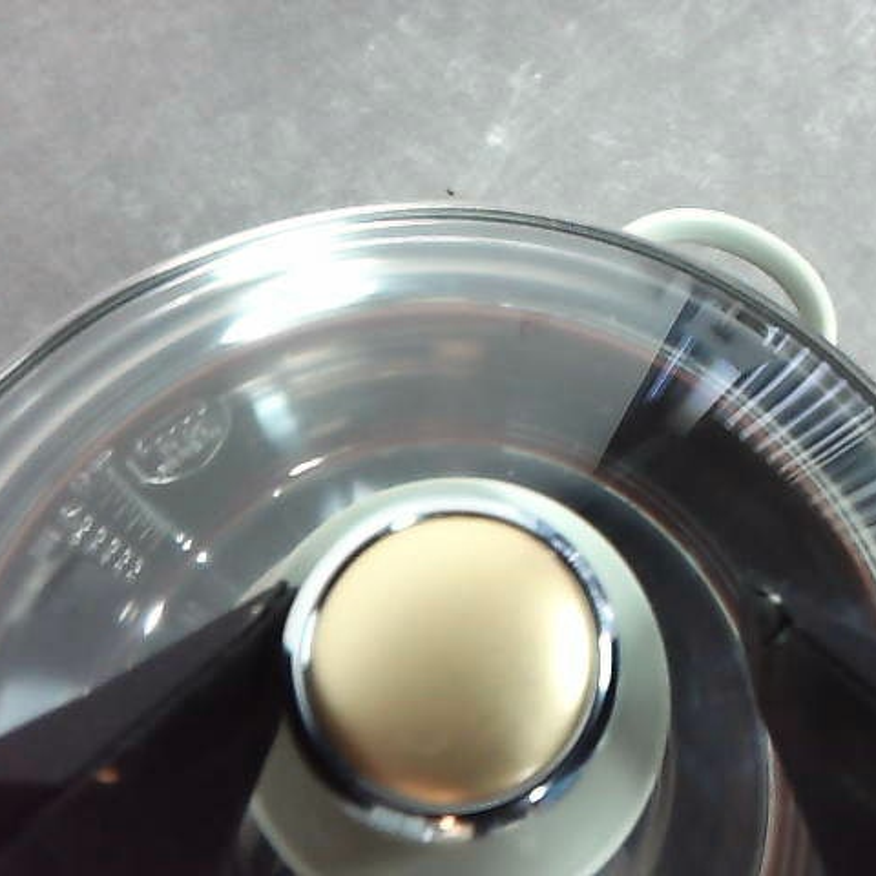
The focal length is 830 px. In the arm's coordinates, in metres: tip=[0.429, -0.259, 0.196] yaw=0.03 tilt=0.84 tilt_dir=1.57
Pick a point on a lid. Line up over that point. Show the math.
Lid: at (232, 420)
Spot straight below the gripper: (518, 606)
Gap right in the picture ~ -0.071 m
Gap up in the picture ~ 0.065 m
Picture right, in the arm's axes = (cos(yaw), sin(yaw)) = (cos(0.03), sin(0.03)) = (1.000, 0.030)
Picture up, in the arm's axes = (-sin(yaw), cos(yaw)) = (-0.030, 1.000)
Move = gap right * picture right + gap up * picture up = -0.071 * (1.000, 0.030) + 0.065 * (-0.030, 1.000) = (-0.073, 0.063) m
Target = tip + move = (0.429, -0.259) + (-0.073, 0.063) = (0.356, -0.196) m
Distance to move = sqrt((-0.073)**2 + 0.063**2) = 0.096 m
Already lined up (within 0.02 m)? 0.096 >= 0.02, so no
